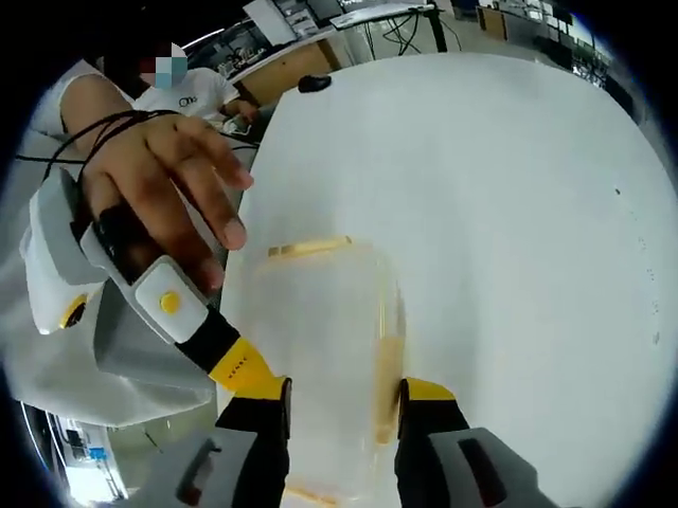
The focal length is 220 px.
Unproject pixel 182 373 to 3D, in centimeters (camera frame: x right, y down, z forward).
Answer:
(-20.5, 13.4, 21.4)

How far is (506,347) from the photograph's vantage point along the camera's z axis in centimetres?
13.6

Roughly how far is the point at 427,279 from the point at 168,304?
180mm

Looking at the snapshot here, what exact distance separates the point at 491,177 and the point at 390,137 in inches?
5.48

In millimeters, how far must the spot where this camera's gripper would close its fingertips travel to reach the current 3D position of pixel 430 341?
71

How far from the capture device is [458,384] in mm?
143

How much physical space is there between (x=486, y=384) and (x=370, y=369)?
101 mm

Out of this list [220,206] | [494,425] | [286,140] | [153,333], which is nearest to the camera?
[220,206]

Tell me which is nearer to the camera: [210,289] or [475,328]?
[210,289]

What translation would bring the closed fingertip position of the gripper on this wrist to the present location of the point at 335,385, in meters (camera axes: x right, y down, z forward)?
(-0.016, 0.047, 0.053)

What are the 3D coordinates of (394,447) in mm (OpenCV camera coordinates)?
(46, 150, 142)

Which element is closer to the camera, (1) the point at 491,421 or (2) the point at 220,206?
(2) the point at 220,206

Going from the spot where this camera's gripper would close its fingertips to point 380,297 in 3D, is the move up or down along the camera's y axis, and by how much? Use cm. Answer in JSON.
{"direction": "up", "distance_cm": 3.1}

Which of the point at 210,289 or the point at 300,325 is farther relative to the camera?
the point at 300,325

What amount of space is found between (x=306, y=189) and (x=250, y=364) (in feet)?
0.76

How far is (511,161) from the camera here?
0.18 metres

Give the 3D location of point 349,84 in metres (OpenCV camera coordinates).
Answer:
(0.018, -0.400, 0.354)

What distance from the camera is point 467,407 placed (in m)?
0.13

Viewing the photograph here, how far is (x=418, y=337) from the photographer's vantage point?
169 mm

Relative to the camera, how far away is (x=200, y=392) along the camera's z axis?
226mm

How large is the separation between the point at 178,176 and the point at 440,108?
339 mm

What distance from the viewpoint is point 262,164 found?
339mm

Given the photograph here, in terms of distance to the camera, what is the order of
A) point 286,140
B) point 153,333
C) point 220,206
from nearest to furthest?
point 220,206, point 153,333, point 286,140

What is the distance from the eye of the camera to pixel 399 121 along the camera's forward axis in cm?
25.7

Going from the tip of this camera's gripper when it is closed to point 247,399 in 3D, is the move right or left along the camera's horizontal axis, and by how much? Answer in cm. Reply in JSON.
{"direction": "left", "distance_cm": 4.8}

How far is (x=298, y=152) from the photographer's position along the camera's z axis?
31.0 cm

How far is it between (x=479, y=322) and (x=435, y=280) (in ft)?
0.17
